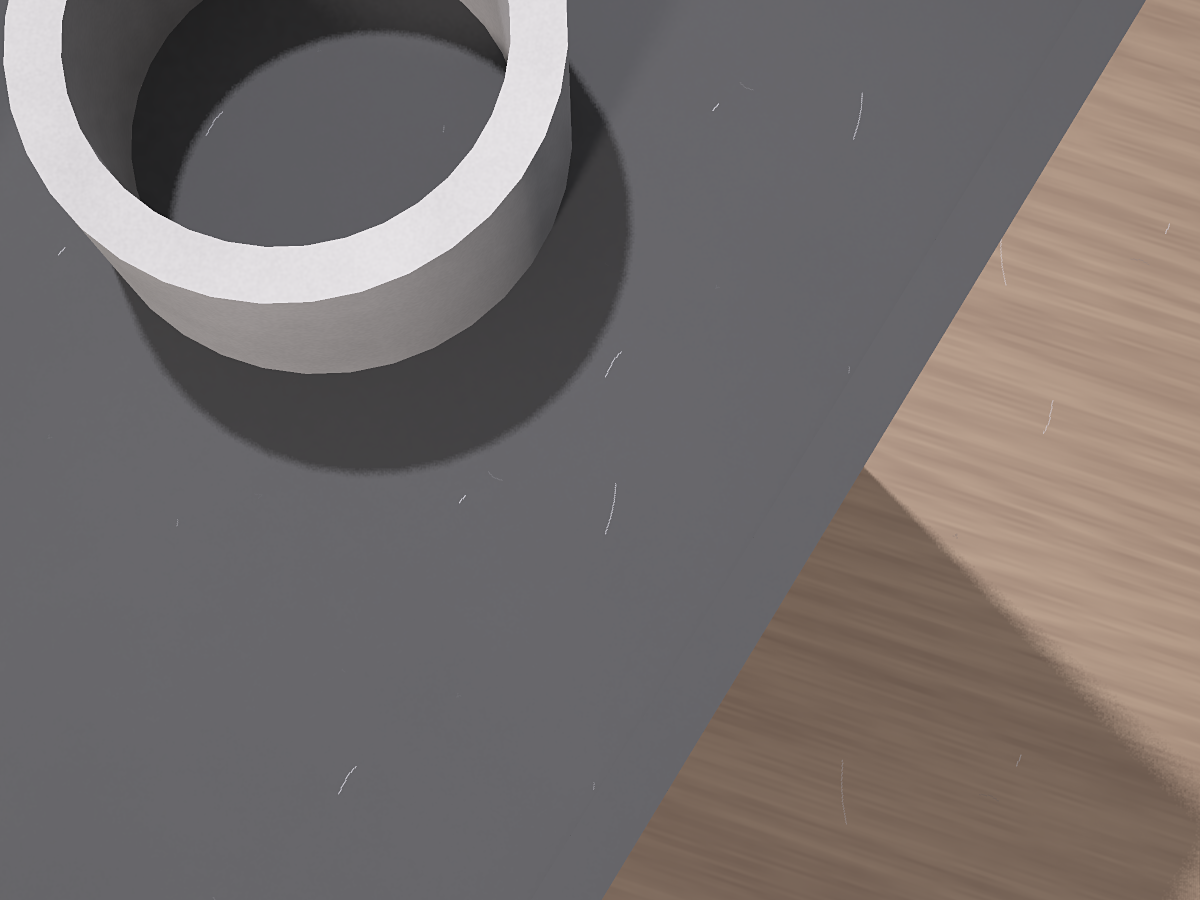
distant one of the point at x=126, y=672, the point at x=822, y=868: point at x=822, y=868
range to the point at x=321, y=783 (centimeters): 33.6
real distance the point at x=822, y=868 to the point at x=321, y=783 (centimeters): 59.8
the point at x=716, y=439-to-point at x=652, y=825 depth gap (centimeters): 55.0
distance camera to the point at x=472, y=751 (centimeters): 33.7
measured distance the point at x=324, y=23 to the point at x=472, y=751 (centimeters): 14.5
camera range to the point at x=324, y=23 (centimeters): 36.6
